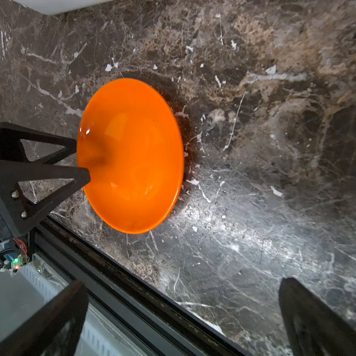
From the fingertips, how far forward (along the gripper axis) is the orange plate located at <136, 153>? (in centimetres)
14.6cm
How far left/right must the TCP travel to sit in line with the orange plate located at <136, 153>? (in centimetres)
left by 5.0cm
